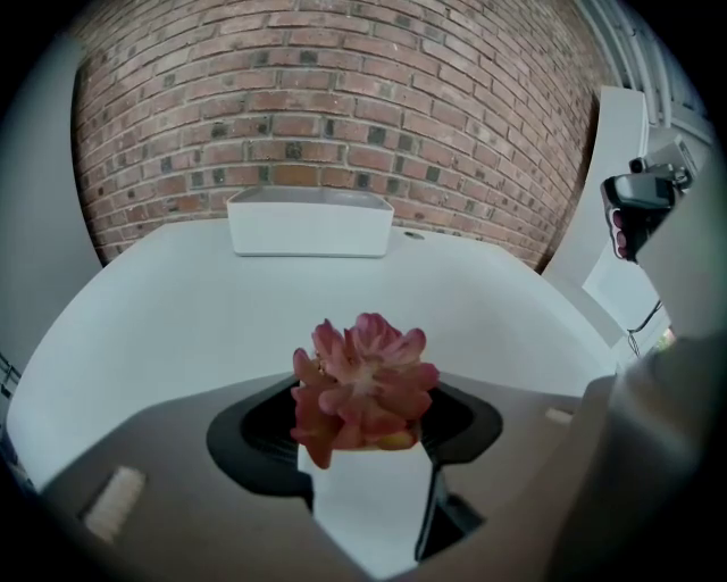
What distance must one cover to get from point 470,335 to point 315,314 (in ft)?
0.620

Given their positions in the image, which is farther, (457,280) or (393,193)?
(393,193)

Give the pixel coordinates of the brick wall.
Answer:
(342, 104)

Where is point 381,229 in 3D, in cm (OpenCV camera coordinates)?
(3.2, -9.7, 26.9)

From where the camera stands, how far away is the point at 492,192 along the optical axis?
0.473m

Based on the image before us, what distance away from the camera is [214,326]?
5.62 inches

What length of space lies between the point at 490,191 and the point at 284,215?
65.6 cm

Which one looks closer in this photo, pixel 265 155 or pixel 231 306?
pixel 231 306

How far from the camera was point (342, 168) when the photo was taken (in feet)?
1.230

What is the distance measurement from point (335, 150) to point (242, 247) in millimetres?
315

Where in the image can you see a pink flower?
(364, 388)

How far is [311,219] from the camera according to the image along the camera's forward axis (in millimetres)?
235

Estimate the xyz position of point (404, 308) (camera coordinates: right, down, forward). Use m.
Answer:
(0.055, 0.025, 0.211)

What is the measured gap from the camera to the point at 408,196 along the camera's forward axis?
0.448 meters

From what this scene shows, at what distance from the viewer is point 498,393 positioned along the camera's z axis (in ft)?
0.390

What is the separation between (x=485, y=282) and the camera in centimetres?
30.9

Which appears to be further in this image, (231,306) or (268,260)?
(268,260)

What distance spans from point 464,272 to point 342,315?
11.02 inches

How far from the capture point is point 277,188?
14.53 inches
